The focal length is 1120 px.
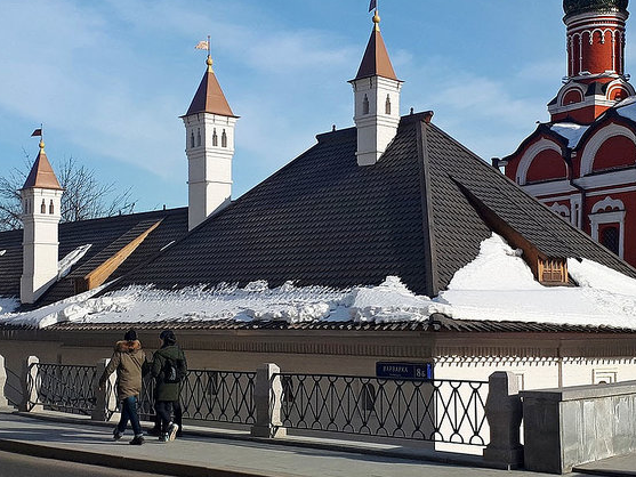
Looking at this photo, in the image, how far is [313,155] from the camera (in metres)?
27.0

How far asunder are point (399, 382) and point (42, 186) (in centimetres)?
1706

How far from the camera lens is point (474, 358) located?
19113 millimetres

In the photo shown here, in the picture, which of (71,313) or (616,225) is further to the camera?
(616,225)

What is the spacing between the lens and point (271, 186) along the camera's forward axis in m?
26.9

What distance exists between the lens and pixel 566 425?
13080mm

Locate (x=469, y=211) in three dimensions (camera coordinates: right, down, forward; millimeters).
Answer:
(3116, -553, 22876)

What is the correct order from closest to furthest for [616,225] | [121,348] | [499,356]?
[121,348] < [499,356] < [616,225]

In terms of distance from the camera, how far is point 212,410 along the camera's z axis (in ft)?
68.2

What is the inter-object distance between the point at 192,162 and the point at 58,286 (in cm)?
501

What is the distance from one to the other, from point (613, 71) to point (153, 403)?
33.7m

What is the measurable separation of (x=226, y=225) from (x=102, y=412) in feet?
27.2

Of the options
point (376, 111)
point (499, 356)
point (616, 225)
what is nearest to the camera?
point (499, 356)

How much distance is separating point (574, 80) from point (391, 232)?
27.0 meters

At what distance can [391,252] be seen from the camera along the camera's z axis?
2110cm

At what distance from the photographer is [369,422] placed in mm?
19166

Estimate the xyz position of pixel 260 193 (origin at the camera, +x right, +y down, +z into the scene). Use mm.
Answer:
(-1374, -1091, 26921)

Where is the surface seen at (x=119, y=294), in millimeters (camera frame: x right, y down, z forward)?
(-4571, 1290, 25937)

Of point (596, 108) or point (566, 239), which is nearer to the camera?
point (566, 239)

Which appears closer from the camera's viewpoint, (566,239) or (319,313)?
(319,313)

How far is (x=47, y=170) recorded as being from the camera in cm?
3195

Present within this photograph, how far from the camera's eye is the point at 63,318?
25395 millimetres

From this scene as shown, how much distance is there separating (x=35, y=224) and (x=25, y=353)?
3.89 m
